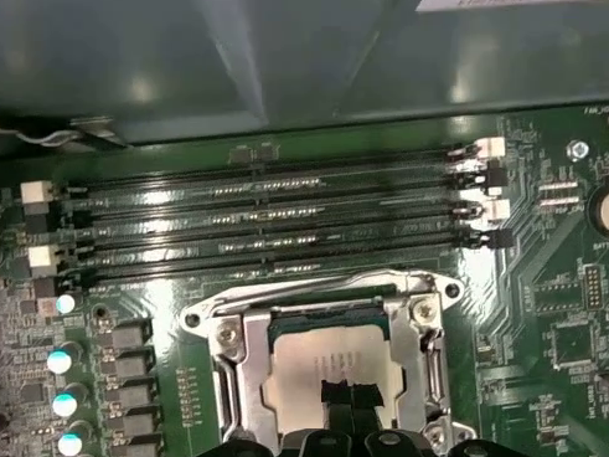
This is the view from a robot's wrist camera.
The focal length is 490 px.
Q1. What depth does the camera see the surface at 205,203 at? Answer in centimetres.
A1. Maybe 17.6 centimetres.

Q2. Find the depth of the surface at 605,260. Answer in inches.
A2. Estimated at 7.2 inches.

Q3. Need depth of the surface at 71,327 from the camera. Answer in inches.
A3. 7.1 inches.

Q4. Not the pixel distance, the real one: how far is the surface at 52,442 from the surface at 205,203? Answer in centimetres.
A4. My estimate is 10.3 centimetres.

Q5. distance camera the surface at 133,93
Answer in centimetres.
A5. About 12.1 centimetres from the camera.

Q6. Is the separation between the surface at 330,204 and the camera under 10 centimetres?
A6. No

